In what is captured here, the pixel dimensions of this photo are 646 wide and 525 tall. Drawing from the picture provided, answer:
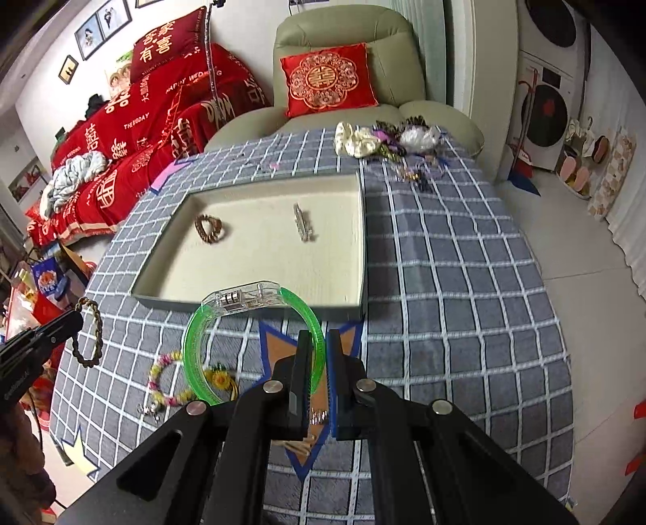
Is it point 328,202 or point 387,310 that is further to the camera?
point 328,202

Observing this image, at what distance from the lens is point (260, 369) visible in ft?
0.72

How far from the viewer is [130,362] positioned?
0.24 m

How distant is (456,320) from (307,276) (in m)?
0.16

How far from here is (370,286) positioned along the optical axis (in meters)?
0.25

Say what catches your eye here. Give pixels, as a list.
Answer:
- tray (359,226)

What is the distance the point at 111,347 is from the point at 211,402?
0.937 ft

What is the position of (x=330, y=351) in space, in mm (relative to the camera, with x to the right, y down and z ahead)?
(6, 33, 104)

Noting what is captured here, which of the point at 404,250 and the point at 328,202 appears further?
the point at 328,202

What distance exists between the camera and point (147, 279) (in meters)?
0.29

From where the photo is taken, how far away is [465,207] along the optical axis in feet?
1.00

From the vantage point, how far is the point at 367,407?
0.236ft

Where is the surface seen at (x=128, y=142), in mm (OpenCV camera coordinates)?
(-1440, -1024, 1290)

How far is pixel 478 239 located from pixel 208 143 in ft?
3.04

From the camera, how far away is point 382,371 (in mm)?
202

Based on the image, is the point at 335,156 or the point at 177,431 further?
the point at 335,156

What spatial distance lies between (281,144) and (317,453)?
0.55m

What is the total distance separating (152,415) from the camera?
0.20 metres
